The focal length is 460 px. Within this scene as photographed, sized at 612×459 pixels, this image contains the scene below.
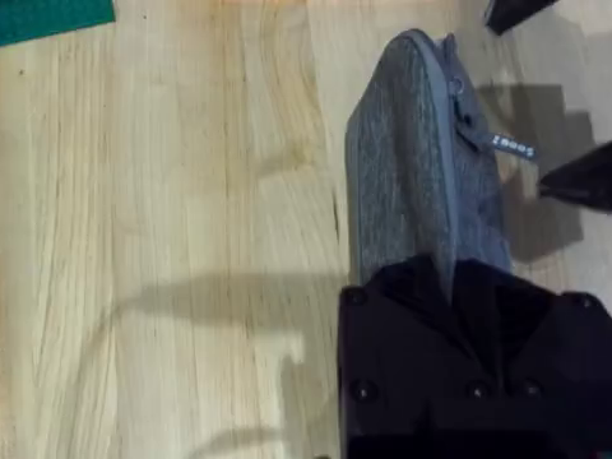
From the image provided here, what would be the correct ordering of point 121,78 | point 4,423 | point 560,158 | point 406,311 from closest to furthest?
point 406,311 < point 4,423 < point 560,158 < point 121,78

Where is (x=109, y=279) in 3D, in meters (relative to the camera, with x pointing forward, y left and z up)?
(0.285, 0.118, -0.030)

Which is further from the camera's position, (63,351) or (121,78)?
(121,78)

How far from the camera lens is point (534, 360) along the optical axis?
0.115 m

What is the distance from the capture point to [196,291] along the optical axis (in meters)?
0.282

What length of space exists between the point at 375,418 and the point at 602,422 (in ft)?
0.147

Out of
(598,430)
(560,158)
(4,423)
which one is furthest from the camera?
(560,158)

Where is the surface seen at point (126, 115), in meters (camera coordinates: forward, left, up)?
(0.308, 0.116, 0.074)

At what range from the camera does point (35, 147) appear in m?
0.306

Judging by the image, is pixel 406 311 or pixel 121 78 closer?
pixel 406 311

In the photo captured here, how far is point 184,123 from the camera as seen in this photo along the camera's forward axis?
1.002 feet

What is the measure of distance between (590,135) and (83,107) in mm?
331

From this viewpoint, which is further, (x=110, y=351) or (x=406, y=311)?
(x=110, y=351)

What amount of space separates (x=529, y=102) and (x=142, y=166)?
25.5 centimetres

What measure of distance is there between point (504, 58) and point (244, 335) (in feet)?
0.815

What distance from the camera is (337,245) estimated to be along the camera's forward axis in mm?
284

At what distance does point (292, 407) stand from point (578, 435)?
19.9 cm

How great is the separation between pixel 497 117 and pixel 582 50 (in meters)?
0.079

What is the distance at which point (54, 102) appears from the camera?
12.27 inches

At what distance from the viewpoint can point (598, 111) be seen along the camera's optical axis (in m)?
0.297

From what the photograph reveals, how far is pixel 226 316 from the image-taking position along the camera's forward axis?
10.93 inches

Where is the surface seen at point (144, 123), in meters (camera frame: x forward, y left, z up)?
(0.306, 0.104, 0.069)

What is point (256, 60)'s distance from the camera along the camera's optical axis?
1.029 feet
